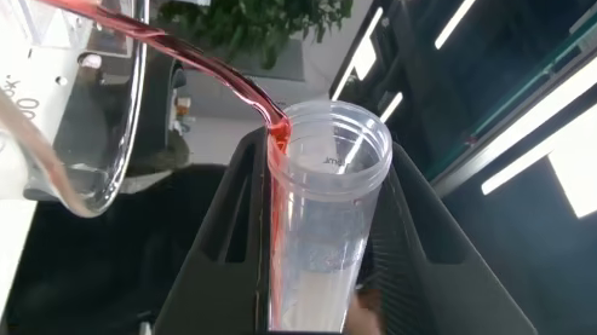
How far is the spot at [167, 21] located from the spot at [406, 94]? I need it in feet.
9.0
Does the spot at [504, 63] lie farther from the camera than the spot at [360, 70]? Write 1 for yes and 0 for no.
0
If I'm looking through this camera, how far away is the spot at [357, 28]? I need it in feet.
12.6
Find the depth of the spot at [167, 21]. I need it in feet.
9.1
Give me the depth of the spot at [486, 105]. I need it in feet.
11.5
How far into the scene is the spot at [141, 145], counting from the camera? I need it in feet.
1.2
